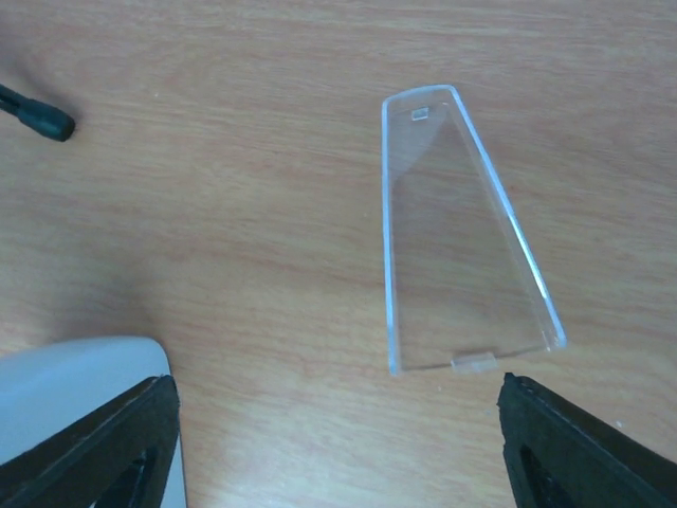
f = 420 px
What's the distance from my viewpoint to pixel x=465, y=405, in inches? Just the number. 7.8
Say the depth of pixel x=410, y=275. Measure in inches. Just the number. 8.3
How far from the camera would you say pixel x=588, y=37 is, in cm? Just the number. 21.5
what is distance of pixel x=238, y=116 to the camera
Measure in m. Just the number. 0.237
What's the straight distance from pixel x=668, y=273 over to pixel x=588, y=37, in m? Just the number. 0.126
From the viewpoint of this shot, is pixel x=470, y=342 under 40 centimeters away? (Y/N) Y
